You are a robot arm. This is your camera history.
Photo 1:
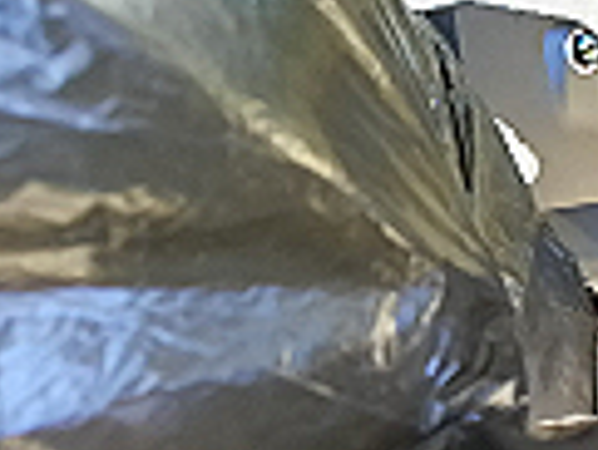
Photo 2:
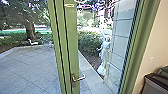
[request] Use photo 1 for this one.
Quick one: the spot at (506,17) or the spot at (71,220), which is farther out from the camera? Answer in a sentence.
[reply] Comparing how far the spot at (71,220) and the spot at (506,17) are from the camera, the farther is the spot at (506,17).
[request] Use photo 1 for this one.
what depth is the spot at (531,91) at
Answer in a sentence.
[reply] Relative to the camera, the spot at (531,91) sits at a depth of 51.2 cm.
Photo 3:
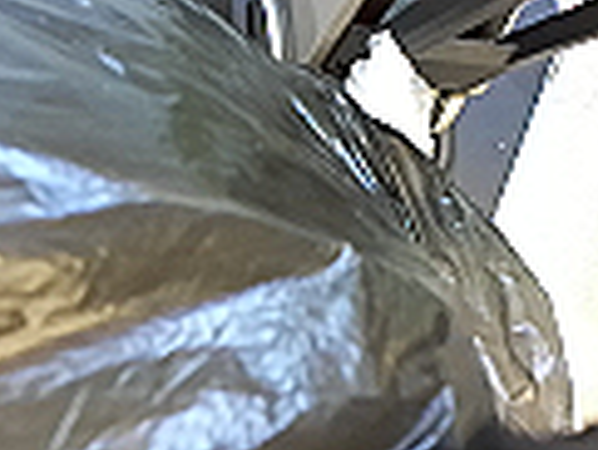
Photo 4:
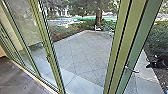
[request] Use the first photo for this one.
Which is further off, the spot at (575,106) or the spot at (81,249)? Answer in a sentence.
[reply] Between the spot at (81,249) and the spot at (575,106), the one that lies farther from the camera is the spot at (575,106).
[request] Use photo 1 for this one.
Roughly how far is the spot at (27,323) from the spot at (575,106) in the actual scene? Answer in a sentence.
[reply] The estimated distance from the spot at (575,106) to the spot at (27,323) is 61.5 cm.
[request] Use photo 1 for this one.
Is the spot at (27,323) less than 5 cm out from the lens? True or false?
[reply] false
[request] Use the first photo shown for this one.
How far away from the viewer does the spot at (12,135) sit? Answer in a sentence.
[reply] Looking through the camera, the spot at (12,135) is about 10.3 cm away.
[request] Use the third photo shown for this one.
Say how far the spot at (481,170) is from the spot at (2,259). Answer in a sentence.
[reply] The direct distance between the spot at (481,170) and the spot at (2,259) works out to 52.9 cm.
